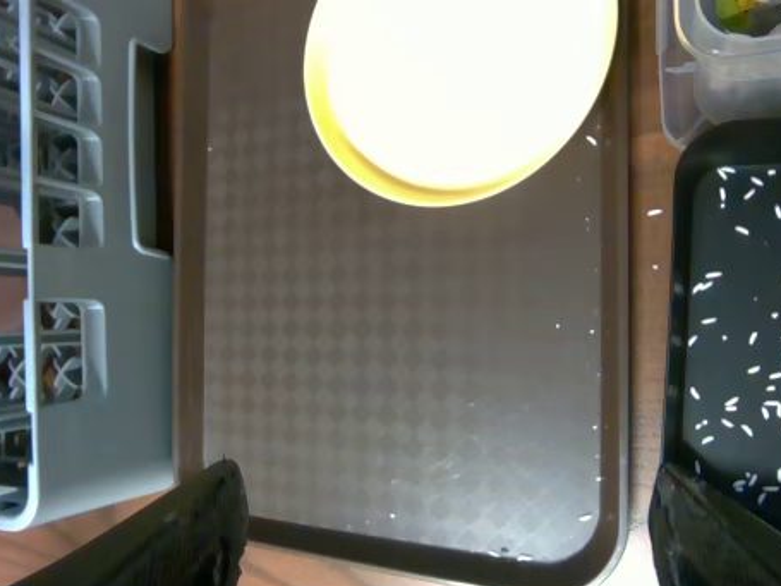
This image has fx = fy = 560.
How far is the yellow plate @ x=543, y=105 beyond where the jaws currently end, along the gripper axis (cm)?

about 25.1cm

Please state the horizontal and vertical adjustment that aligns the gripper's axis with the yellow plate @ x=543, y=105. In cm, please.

5.4cm right; 4.5cm up

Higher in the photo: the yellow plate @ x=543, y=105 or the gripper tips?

the yellow plate @ x=543, y=105

